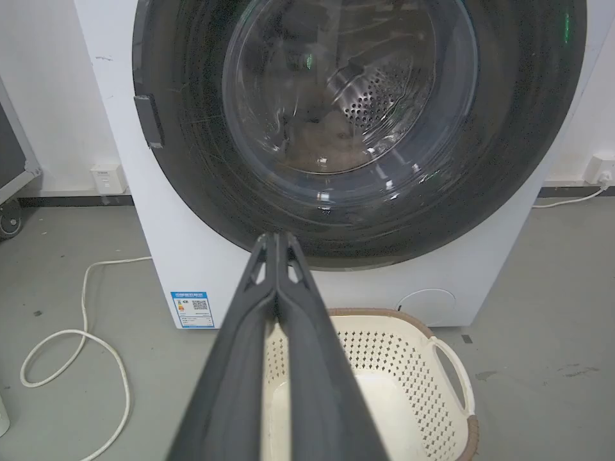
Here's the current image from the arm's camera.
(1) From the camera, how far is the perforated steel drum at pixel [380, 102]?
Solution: 42.7 cm
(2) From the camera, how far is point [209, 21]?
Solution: 32.1 cm
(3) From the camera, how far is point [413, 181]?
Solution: 44.9 cm
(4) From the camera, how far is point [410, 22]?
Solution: 36.1 cm
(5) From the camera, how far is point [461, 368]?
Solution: 43.8 cm
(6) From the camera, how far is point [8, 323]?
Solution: 67.1 cm
